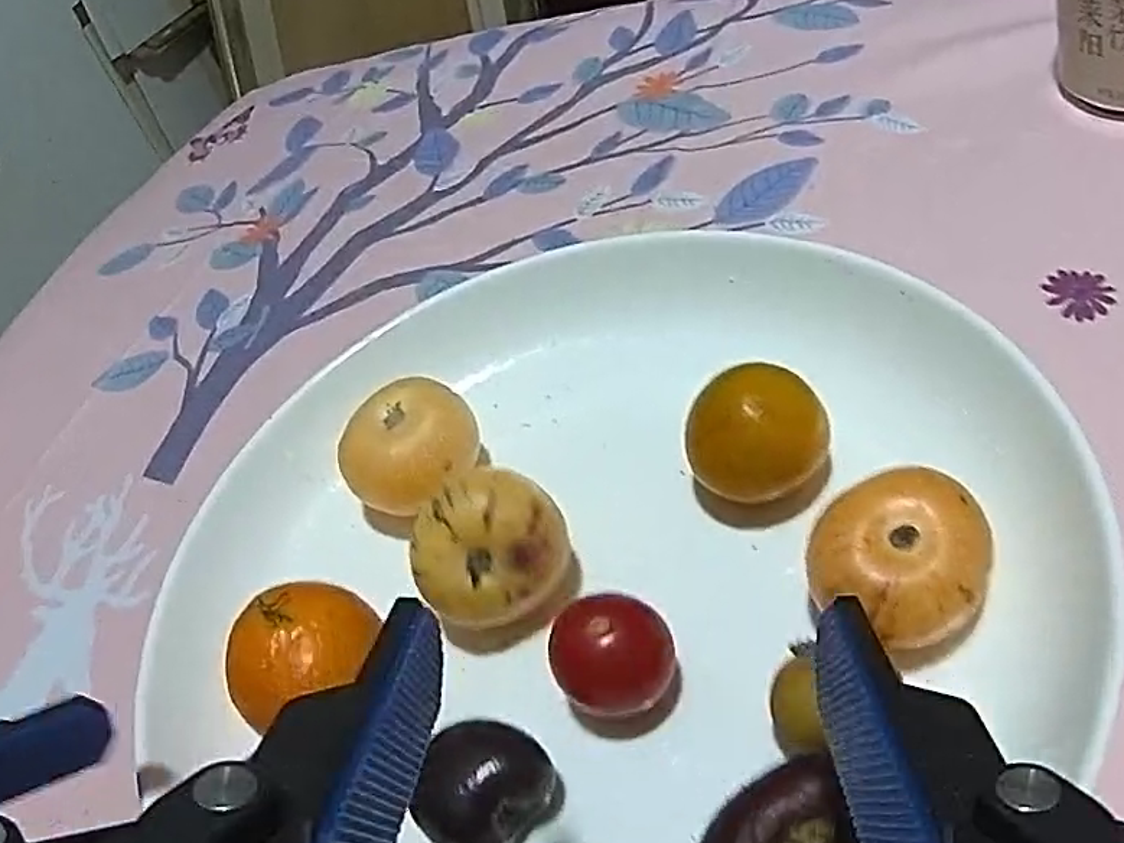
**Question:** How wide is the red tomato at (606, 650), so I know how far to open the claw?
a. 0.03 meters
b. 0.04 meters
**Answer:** a.

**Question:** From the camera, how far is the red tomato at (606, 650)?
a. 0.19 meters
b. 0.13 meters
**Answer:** a.

